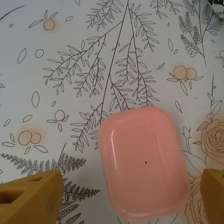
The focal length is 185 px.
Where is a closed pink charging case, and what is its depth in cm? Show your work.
Pixel: (144, 169)
Endpoints: (103, 173), (182, 154)
Size in the image = √((182 − 103)² + (173 − 154)²) = 81 px
Actual size ≈ 4.4 cm
Depth = focal length × actual size ÷ size in the image = 185 × 4.4 ÷ 81 = 10.0 cm
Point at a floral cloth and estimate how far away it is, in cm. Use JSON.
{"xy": [42, 107], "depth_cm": 11.6}
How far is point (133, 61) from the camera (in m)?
0.128
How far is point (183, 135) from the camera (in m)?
0.120
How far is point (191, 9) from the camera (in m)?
0.140
